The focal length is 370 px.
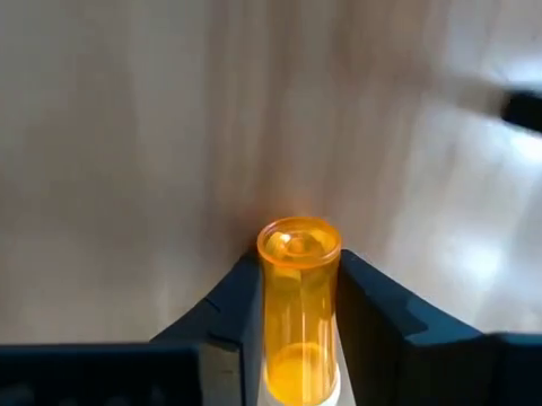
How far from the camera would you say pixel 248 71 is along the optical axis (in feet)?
0.28

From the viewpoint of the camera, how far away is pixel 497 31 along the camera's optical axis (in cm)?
9.9

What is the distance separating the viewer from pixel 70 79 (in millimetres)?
74

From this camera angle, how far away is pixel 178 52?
78 mm

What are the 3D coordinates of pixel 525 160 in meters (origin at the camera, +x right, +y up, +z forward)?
(0.089, 0.015, 0.128)

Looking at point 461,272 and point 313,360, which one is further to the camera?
point 461,272

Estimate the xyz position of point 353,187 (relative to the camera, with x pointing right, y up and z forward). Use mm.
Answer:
(25, 5, 111)

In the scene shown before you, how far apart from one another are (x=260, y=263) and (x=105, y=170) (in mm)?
44

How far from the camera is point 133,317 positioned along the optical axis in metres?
0.11

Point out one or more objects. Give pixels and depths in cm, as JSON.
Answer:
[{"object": "orange medicine bottle", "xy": [298, 305], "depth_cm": 9.1}]

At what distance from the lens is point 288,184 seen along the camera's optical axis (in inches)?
4.05

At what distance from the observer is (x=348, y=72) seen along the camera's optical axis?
92 mm

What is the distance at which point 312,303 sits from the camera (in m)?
0.09

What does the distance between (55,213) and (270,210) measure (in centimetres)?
5.5

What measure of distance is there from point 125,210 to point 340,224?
0.06m

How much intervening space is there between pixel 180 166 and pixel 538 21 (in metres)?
0.10

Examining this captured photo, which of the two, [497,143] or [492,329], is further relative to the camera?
[492,329]

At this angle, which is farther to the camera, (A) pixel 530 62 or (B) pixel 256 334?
(A) pixel 530 62
